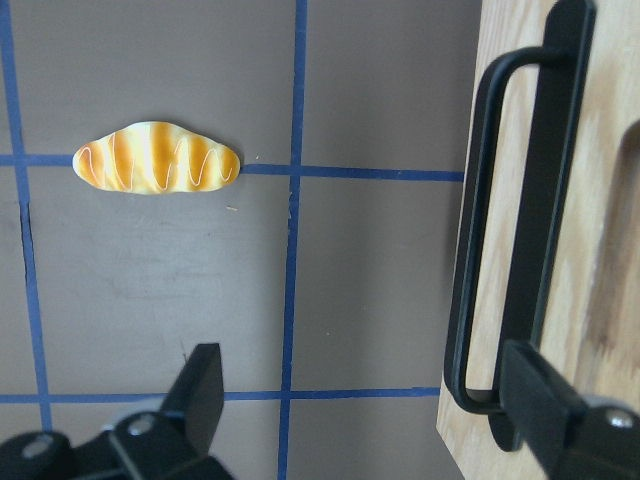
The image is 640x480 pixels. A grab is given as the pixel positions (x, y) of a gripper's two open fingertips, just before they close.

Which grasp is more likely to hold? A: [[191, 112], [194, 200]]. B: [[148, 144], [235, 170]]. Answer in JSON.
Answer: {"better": "A", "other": "too_narrow"}

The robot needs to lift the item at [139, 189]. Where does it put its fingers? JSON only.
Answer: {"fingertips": [[156, 110], [165, 201]]}

